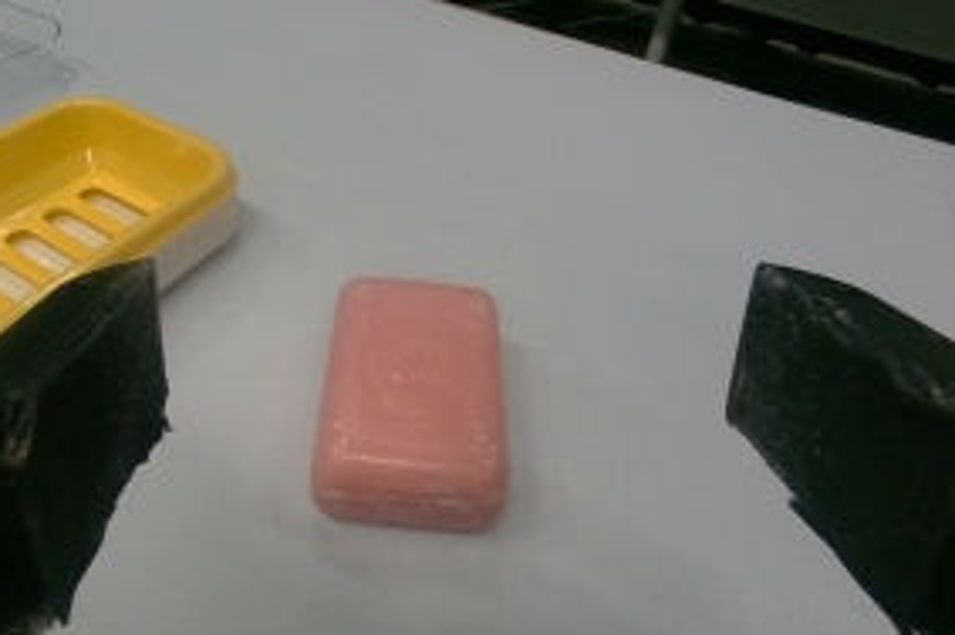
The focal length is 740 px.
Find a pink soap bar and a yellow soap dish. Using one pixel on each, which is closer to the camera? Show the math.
Pink soap bar: pixel (413, 400), depth ~ 20.3 cm
Yellow soap dish: pixel (15, 231), depth ~ 27.5 cm
Comparison: 20.3 < 27.5
Closer to the camera: pink soap bar
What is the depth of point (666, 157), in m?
0.361
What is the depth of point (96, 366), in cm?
7.6
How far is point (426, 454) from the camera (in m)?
0.191
